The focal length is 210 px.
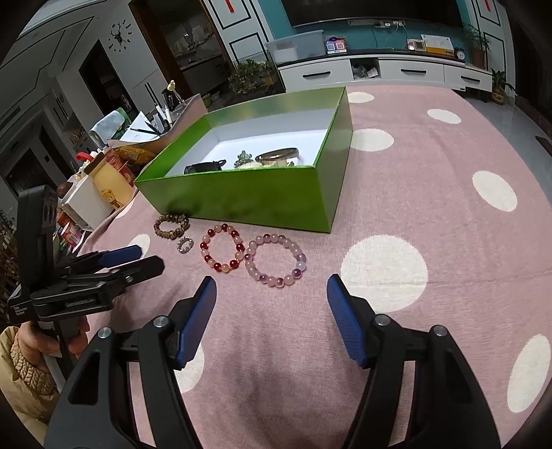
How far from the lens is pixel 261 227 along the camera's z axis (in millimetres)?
221

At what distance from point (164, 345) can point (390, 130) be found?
1.157 feet

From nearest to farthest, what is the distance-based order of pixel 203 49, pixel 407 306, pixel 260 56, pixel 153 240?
1. pixel 407 306
2. pixel 153 240
3. pixel 260 56
4. pixel 203 49

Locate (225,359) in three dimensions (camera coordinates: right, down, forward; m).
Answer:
(-0.038, 0.107, 0.141)

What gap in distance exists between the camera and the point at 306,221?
0.609 ft

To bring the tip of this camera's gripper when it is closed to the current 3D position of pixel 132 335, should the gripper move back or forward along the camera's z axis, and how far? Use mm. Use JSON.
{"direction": "back", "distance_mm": 63}

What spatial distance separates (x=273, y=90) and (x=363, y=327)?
6.770 feet

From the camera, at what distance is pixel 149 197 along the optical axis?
0.279 m

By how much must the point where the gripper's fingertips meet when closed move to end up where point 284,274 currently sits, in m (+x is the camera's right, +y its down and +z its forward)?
(0.009, 0.006, 0.048)

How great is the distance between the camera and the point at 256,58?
5.271 ft

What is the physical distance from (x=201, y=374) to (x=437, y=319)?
187 mm

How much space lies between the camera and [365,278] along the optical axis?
0.493ft

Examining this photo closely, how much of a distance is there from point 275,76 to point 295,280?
2020 mm

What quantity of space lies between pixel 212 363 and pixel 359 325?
0.130 m

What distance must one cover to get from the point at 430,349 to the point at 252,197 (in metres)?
0.171

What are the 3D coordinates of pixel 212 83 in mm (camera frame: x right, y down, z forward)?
(-1009, -2351, 2880)

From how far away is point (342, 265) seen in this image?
165mm

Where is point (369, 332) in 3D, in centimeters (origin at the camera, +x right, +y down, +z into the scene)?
(3.8, 4.2, 6.9)

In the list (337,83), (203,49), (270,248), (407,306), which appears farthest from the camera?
(203,49)

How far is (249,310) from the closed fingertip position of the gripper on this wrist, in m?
0.054

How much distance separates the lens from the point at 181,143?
1.097 feet

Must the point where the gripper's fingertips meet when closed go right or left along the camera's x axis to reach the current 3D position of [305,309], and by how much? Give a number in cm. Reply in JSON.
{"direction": "right", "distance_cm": 2.4}

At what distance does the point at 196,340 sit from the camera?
81mm

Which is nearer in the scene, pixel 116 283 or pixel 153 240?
pixel 116 283

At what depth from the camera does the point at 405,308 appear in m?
0.123

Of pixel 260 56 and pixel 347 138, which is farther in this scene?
pixel 260 56

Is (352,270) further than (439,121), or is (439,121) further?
(439,121)
